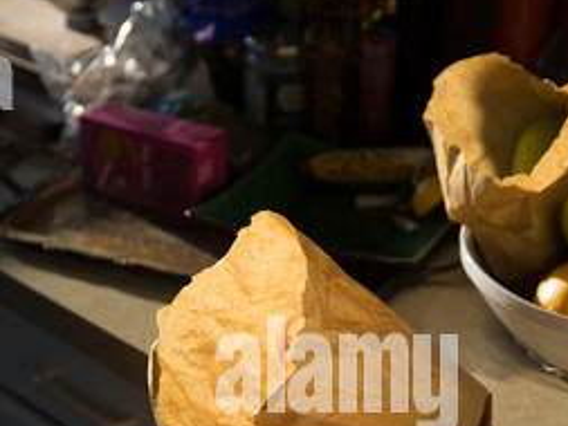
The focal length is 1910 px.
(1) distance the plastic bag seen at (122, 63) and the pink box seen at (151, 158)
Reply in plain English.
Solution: Straight-line distance, the plastic bag seen at (122, 63) to the pink box seen at (151, 158): 0.22 meters.
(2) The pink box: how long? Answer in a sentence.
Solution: Judging from the image, the pink box is about 0.16 meters long.
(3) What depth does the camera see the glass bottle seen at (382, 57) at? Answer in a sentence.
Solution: From where the picture was taken, the glass bottle seen at (382, 57) is about 2.09 meters away.
